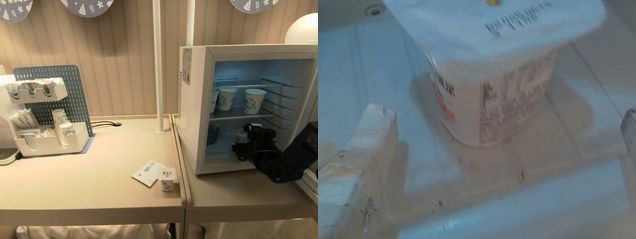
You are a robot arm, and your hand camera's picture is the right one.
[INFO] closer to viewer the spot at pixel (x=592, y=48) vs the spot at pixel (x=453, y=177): spot at pixel (x=453, y=177)
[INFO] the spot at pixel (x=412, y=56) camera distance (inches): 6.6
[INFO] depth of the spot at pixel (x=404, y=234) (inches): 4.5
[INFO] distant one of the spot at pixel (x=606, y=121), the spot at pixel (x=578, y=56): spot at pixel (x=578, y=56)
